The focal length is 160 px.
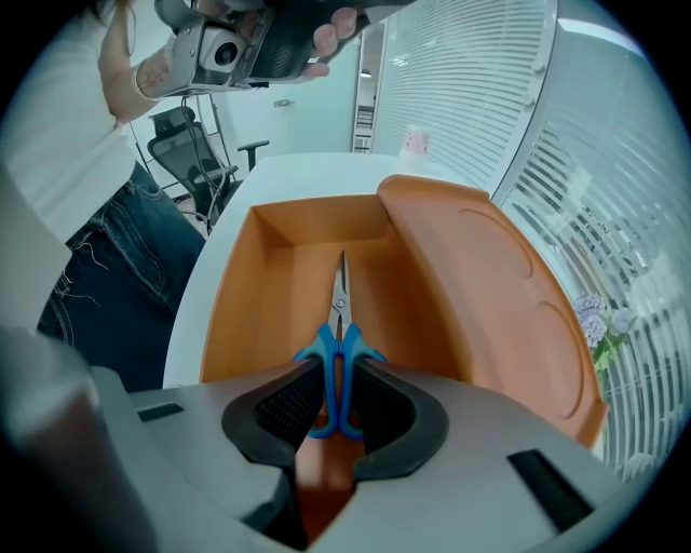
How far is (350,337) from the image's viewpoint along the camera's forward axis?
4.46 inches

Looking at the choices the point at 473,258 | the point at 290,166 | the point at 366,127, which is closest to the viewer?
the point at 473,258

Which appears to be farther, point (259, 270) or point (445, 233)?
point (259, 270)

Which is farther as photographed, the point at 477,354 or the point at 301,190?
the point at 301,190

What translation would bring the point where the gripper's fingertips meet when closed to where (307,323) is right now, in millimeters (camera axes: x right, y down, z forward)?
(-24, -15, 19)

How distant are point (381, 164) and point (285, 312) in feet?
1.369

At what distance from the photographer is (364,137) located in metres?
1.357

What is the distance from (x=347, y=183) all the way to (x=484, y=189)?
386mm

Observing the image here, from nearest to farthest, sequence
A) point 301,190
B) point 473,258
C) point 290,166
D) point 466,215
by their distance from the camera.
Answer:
point 473,258 → point 466,215 → point 301,190 → point 290,166

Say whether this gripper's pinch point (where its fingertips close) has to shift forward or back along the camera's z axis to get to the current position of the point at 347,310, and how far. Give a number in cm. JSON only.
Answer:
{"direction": "forward", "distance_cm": 2.6}

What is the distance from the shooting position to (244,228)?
0.110 m

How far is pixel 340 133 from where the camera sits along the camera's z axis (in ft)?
4.317

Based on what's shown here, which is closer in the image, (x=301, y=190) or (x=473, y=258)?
(x=473, y=258)

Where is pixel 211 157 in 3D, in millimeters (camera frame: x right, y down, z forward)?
(-839, -743, 704)

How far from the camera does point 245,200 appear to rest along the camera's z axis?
0.753ft

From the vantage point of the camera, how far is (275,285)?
142mm

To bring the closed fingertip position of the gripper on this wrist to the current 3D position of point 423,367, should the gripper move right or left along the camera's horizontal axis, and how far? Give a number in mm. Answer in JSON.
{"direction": "right", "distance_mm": 71}

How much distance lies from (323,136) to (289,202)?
1779mm

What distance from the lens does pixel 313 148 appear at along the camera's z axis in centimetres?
138.3

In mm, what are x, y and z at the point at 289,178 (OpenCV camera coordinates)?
(-107, -188, 278)

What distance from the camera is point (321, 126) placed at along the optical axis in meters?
1.239

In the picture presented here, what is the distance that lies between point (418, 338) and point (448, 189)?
0.143 m

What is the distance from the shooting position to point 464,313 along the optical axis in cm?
7.6

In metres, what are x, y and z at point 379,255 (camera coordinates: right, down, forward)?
(0.035, -0.022, 0.167)

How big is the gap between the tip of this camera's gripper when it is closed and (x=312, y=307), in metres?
0.043

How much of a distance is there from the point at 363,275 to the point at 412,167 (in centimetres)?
37.5

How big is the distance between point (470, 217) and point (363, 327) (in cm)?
14.0
